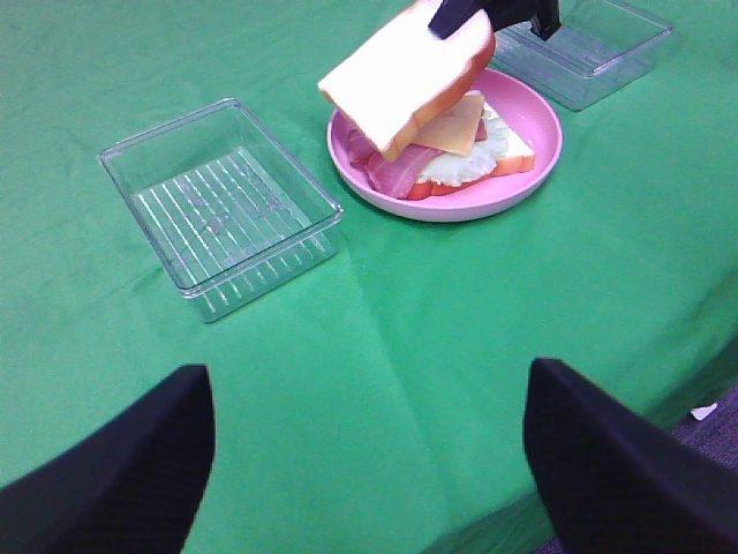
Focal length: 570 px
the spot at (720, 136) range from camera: 54 cm.
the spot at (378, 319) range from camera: 42 cm.
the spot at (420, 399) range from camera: 38 cm.
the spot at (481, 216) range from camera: 47 cm.
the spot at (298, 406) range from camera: 38 cm.
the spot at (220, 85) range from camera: 63 cm.
